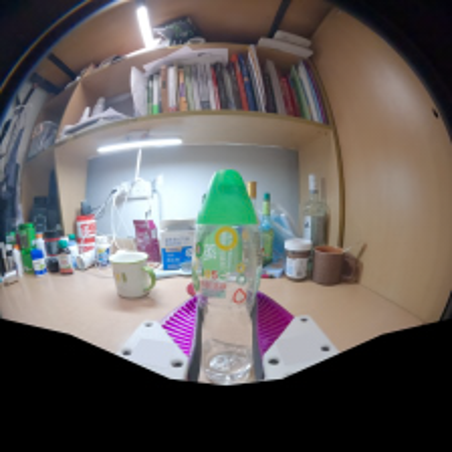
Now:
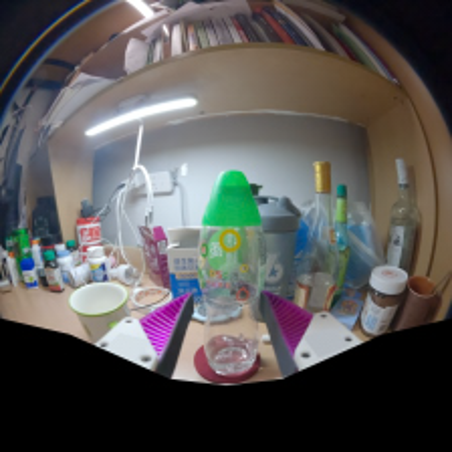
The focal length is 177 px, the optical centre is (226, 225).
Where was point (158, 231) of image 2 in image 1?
[151, 222]
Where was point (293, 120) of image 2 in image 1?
[242, 145]
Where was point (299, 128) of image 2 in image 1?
[246, 151]
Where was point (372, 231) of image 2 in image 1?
[288, 219]
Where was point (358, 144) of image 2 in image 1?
[292, 161]
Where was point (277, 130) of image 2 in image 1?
[230, 153]
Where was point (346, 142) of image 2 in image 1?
[282, 160]
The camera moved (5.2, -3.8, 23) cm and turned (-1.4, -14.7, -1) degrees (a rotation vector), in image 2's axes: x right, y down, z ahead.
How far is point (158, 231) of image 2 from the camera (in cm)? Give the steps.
Match in image 1: (151, 222)
Lens distortion: too large to triangulate
Estimated depth ≈ 38.5 cm
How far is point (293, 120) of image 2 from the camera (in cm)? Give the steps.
Match in image 1: (242, 145)
Lens distortion: too large to triangulate
Estimated depth ≈ 48.4 cm
